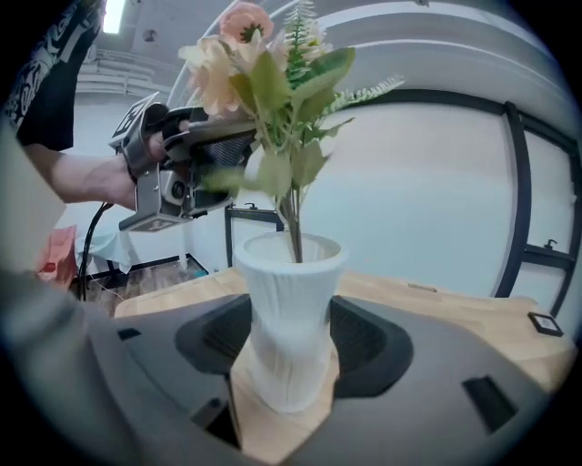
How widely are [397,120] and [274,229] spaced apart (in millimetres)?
1265

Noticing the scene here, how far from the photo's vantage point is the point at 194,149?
0.118m

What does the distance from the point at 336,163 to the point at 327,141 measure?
0.625ft

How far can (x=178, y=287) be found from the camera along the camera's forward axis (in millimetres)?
386

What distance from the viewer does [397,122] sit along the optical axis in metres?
0.601

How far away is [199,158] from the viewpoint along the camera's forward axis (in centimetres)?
12.9

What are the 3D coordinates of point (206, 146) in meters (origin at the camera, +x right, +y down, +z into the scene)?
(-0.091, -0.090, 0.121)

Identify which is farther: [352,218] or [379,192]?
[352,218]

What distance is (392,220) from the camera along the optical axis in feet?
2.427

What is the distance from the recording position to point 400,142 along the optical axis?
24.65 inches

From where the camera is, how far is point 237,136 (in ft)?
0.399

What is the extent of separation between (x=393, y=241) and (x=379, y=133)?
704 mm

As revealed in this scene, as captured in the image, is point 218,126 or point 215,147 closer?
point 218,126

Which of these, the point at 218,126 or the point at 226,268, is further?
the point at 226,268

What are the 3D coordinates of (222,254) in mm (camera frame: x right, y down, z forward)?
(-912, 326, 1683)

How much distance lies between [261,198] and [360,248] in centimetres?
100.1

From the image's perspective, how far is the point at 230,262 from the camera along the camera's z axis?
1.762 metres

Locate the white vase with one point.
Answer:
[289, 272]
